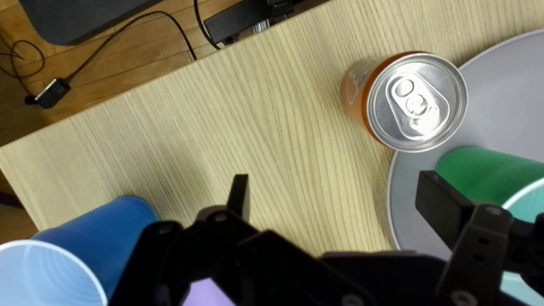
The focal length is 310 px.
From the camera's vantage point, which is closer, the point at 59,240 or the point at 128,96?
the point at 59,240

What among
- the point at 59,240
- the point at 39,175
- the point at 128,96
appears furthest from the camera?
the point at 39,175

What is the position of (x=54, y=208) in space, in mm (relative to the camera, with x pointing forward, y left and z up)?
(325, 225, -57)

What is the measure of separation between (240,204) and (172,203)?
20.6 cm

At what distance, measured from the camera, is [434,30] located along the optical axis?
0.25 meters

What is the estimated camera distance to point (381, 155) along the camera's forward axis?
285 millimetres

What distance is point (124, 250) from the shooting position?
9.64 inches

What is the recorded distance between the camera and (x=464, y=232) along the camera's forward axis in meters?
0.09

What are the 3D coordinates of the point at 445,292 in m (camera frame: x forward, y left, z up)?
(0.070, -0.039, -0.031)

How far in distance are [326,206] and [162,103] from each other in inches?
7.19

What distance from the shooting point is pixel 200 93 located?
28.3 centimetres

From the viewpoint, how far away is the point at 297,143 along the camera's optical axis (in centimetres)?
28.8

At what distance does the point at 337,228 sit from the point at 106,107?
248 mm

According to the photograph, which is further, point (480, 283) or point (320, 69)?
point (320, 69)

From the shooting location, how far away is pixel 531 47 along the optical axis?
243 mm

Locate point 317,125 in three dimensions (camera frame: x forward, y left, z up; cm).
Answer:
(28.2, -4.2, 2.5)

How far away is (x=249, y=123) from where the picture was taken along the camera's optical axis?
28.6 centimetres

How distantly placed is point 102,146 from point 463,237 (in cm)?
30.8

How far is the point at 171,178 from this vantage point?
12.07 inches

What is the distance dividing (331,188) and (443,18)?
0.561ft

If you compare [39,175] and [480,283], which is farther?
[39,175]

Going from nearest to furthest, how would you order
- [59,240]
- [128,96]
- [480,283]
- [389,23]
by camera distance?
[480,283], [59,240], [389,23], [128,96]

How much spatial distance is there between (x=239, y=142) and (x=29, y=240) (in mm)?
167
